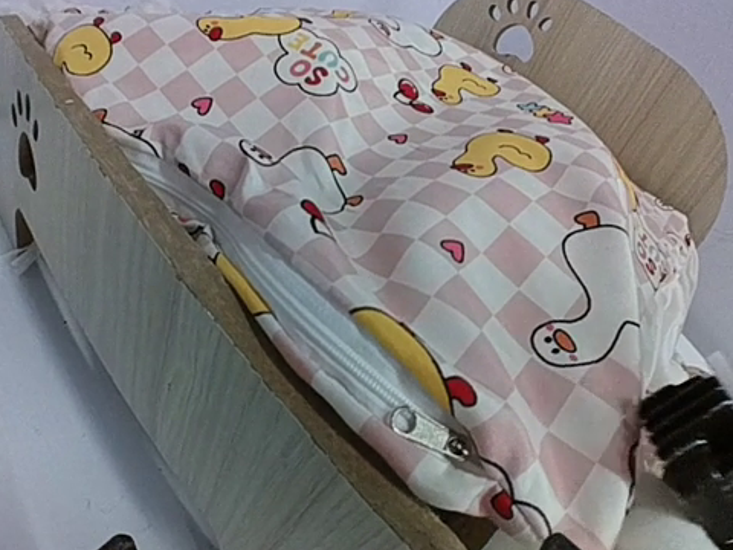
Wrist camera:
What's farther from the viewpoint: the footboard at (174, 387) or point (78, 521)?

point (78, 521)

How far is point (516, 67) from where the picture was taken, in m?

0.522

Of point (138, 336) and point (138, 226), which lies nearer to the camera?

point (138, 226)

I need to know: is point (689, 414) nearer the camera than point (234, 381) is? Write 1 for yes and 0 for no.

1

what depth is point (222, 255) at
Measure in m.

0.151

What's the 3D distance point (78, 521) to point (222, 255), in m?

0.161

Based on this photo, what's the distance between point (234, 381) and the footboard at (174, 387), in m?

0.042

